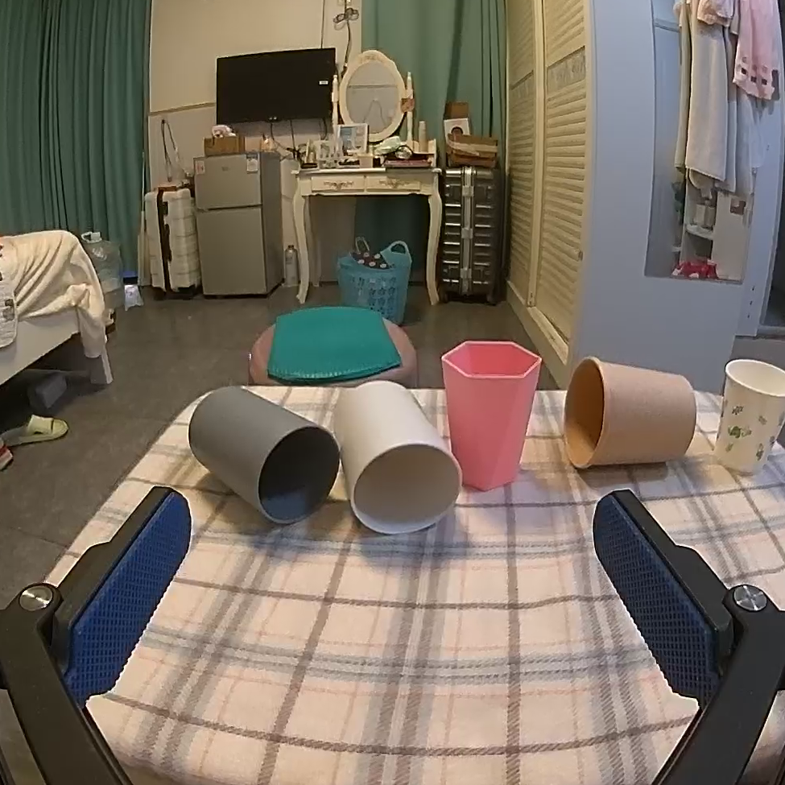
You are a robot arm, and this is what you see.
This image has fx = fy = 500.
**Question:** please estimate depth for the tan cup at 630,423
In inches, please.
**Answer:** Looks like 12.9 in.

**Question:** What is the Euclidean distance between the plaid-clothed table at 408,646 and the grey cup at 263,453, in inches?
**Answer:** Best guess: 5.6 in.

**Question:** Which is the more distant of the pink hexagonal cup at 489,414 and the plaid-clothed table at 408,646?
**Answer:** The pink hexagonal cup sits farther back.

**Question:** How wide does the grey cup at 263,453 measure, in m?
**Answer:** My estimate is 0.066 m.

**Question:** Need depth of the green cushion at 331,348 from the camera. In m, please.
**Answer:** That's 0.735 m.

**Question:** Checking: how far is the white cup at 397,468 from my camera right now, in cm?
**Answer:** Its depth is about 29.9 cm.

